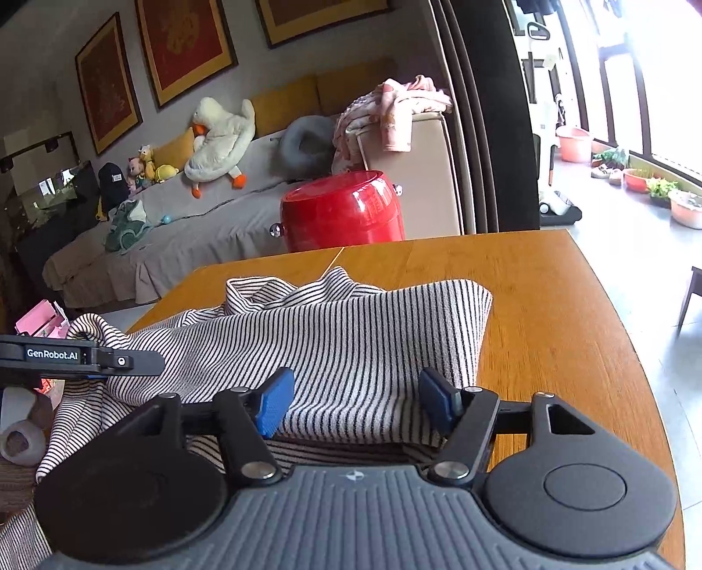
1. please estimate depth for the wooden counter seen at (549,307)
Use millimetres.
approx. 207 millimeters
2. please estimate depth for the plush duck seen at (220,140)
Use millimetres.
approx. 1490 millimeters
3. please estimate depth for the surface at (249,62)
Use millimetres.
approx. 1403 millimeters
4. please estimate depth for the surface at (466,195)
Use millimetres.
approx. 910 millimeters
